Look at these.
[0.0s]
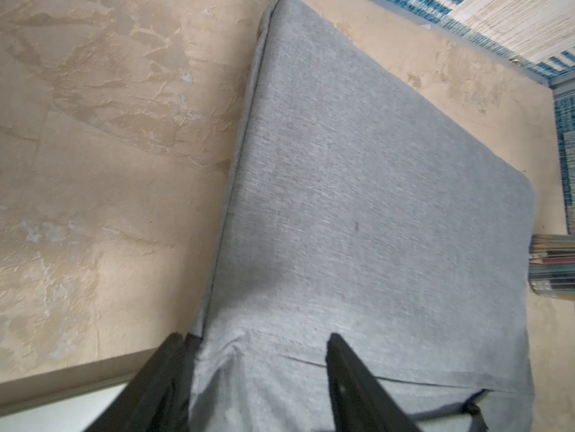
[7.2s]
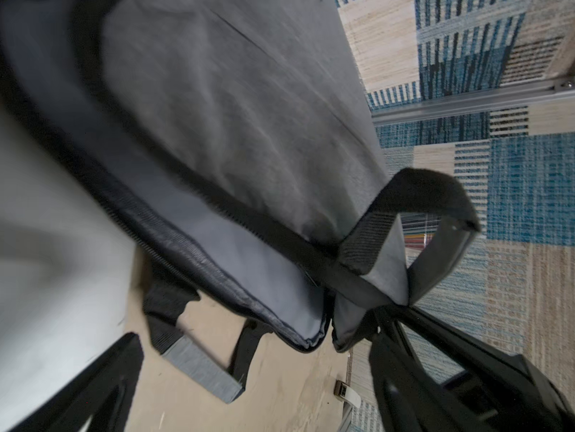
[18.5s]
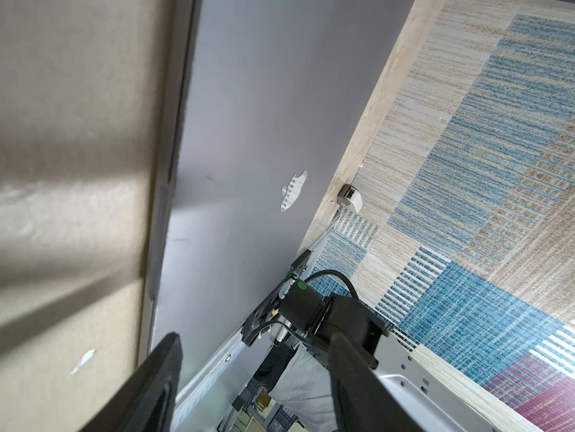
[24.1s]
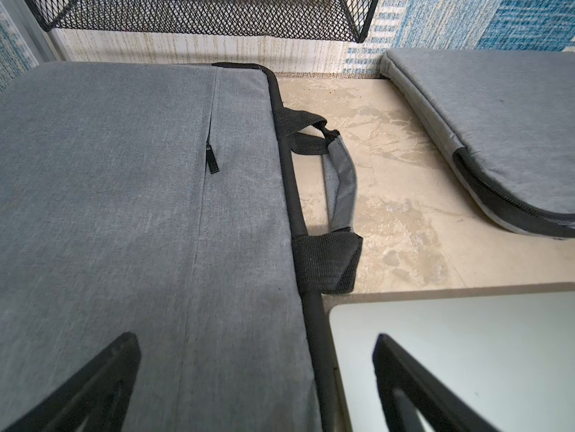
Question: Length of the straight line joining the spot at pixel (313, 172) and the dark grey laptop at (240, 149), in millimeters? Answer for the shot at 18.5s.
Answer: 112

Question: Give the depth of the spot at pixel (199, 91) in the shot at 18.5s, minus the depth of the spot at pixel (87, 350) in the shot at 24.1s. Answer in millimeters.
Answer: -47

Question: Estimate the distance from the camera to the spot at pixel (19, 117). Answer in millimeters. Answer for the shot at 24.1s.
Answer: 207

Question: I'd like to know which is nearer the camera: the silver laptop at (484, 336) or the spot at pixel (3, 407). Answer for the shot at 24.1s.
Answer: spot at pixel (3, 407)

